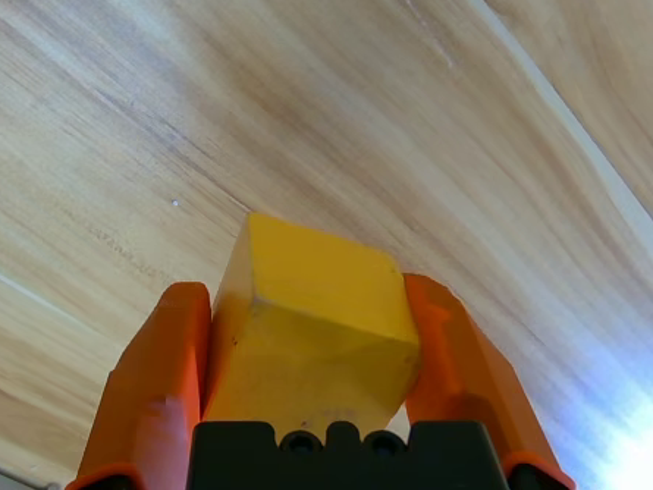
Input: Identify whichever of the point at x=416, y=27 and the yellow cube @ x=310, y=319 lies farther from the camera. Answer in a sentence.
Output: Between the yellow cube @ x=310, y=319 and the point at x=416, y=27, the one that lies farther from the camera is the point at x=416, y=27.
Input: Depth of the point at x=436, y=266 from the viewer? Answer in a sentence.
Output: From the viewpoint of this photo, the point at x=436, y=266 is 281 mm away.
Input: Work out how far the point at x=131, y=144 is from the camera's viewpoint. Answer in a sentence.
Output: The z-distance from the camera to the point at x=131, y=144 is 225 mm.
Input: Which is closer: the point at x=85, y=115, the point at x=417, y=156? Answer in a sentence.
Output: Of the point at x=85, y=115 and the point at x=417, y=156, the camera is closer to the point at x=85, y=115.
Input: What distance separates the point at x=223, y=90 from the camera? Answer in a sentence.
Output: The depth of the point at x=223, y=90 is 222 mm.
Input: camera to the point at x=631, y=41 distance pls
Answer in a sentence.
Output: The estimated depth of the point at x=631, y=41 from the camera is 242 mm.
